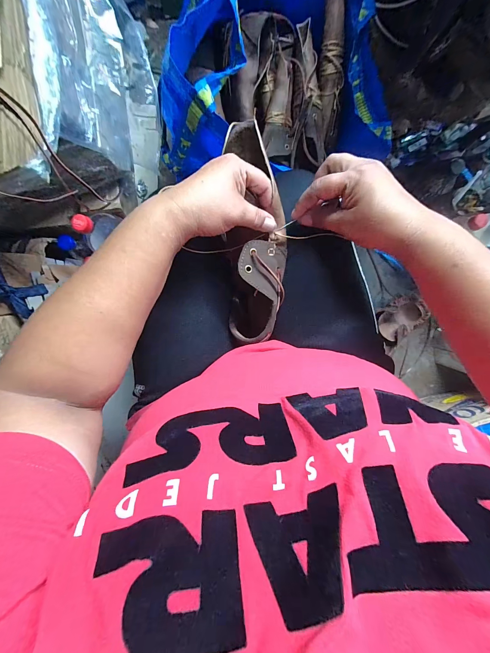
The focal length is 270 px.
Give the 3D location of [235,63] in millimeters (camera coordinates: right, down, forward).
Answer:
(-14, -407, 413)

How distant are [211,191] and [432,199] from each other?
63.9 centimetres

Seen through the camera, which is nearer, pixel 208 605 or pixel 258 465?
pixel 208 605

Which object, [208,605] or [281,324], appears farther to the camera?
[281,324]

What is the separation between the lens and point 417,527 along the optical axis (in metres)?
0.13

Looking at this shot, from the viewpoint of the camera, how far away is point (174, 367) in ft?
1.14

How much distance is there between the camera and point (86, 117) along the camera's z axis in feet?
1.31

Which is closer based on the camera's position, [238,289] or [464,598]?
[464,598]

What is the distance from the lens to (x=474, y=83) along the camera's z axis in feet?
1.41

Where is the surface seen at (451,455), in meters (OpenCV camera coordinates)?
(0.117, 0.073, 0.151)

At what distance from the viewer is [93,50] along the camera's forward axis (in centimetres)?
40.1

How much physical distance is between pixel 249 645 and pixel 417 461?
0.386 feet

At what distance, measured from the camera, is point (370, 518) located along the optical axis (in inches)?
5.39

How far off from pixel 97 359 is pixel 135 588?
15.4 cm

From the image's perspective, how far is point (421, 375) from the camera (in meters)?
0.77

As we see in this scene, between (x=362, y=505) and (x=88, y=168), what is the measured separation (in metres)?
0.62

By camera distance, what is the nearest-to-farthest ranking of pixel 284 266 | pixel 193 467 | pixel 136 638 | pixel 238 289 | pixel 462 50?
pixel 136 638 < pixel 193 467 < pixel 284 266 < pixel 238 289 < pixel 462 50

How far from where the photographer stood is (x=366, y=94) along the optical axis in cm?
47.8

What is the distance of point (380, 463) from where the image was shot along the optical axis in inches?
5.93

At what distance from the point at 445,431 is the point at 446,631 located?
0.09 m

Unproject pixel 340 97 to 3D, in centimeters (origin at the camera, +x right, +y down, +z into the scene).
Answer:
(19.0, -45.5, 52.9)

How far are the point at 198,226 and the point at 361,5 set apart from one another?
50.1 cm

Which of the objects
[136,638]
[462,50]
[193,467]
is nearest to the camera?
[136,638]
